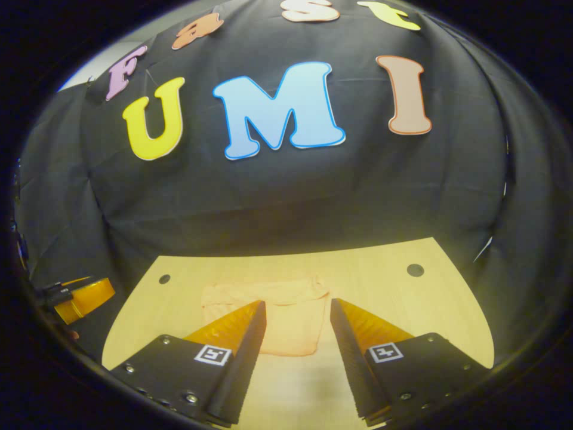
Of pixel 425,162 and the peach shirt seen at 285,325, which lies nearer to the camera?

The peach shirt seen at 285,325.

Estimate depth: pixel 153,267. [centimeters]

66.5 cm.

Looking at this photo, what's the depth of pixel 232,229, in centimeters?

63.6 cm.

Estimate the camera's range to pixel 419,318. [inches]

11.6 in.

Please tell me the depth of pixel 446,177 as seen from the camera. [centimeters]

43.9 cm.

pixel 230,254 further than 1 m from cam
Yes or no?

No.

